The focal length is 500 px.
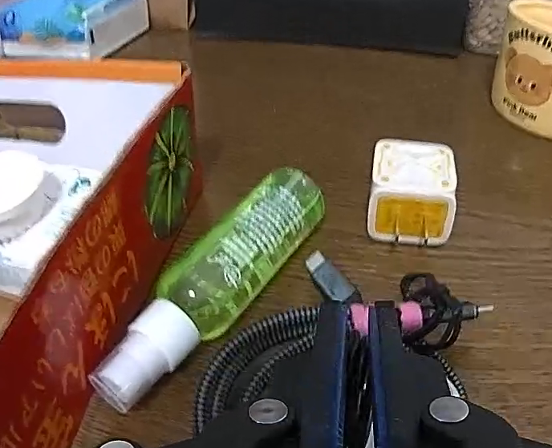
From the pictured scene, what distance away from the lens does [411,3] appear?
385 millimetres

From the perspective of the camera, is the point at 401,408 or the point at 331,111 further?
the point at 331,111

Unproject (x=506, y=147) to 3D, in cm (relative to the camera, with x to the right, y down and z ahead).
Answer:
(14.7, -4.8, 28.9)

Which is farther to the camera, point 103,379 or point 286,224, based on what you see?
point 286,224

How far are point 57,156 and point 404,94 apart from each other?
0.245 m

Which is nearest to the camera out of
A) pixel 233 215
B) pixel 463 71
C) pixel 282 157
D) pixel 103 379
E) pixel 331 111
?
pixel 103 379

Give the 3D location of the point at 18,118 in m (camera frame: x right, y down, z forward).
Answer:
(-0.160, -0.060, 0.268)

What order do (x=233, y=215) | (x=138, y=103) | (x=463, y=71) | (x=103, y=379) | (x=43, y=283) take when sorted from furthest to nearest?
(x=463, y=71) > (x=138, y=103) > (x=233, y=215) > (x=103, y=379) > (x=43, y=283)

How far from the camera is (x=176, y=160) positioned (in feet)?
0.731

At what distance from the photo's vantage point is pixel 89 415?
16.6 centimetres

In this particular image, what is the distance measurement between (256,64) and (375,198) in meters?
0.229

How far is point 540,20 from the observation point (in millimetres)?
301

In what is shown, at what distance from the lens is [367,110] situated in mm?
330

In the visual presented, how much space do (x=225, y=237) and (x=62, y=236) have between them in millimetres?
73

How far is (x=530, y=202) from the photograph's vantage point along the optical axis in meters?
0.247

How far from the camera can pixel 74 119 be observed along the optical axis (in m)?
0.249

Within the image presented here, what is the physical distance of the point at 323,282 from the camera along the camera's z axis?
0.198 meters

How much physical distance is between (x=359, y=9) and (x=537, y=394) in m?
0.351

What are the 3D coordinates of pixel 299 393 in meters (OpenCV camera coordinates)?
(0.004, 0.032, 0.089)

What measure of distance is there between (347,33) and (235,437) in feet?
1.322

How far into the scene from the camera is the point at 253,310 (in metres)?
0.204

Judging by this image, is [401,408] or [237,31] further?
[237,31]

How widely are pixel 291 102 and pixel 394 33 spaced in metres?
0.139
